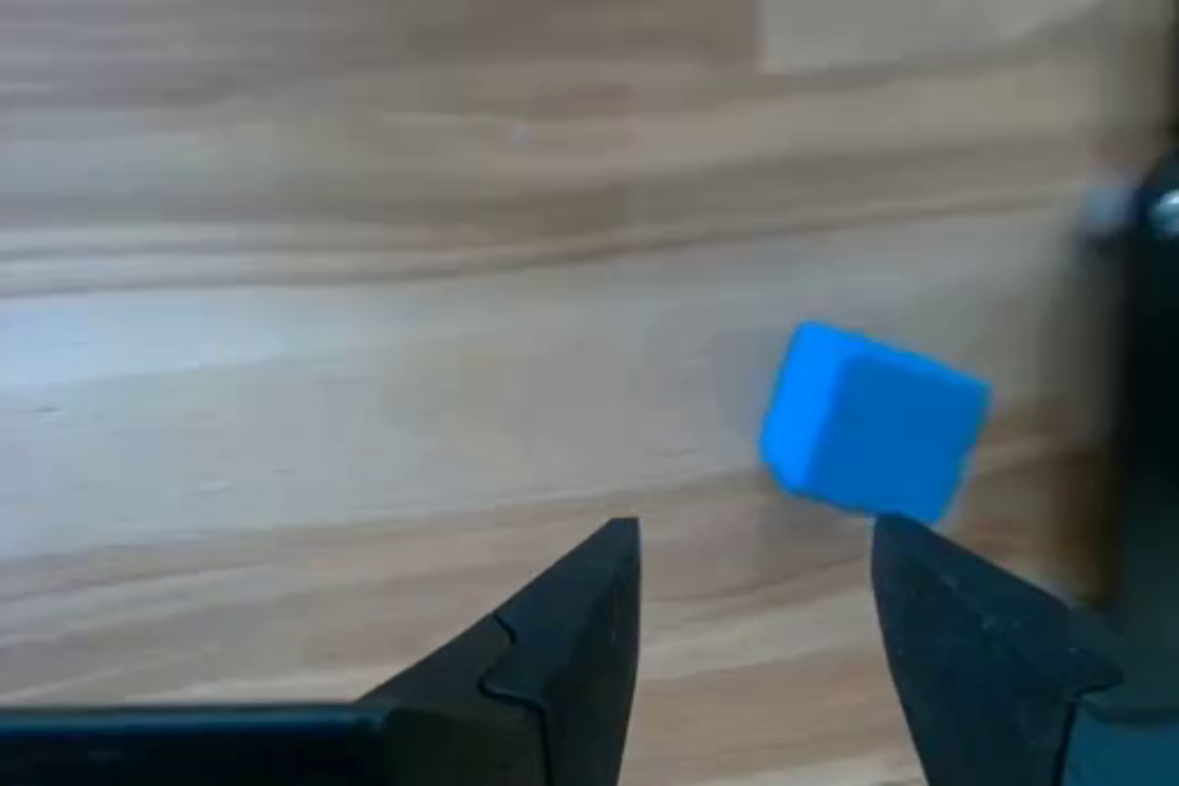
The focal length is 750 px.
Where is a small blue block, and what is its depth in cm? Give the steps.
Position in the image: (870, 421)
Edges: (772, 396), (966, 458)
Size in the image = √((966 − 772)² + (458 − 396)²) = 204 px
Actual size ≈ 4.3 cm
Depth = focal length × actual size ÷ size in the image = 750 × 4.3 ÷ 204 = 15.8 cm
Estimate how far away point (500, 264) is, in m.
0.16
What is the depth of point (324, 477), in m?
0.17
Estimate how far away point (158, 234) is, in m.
0.15
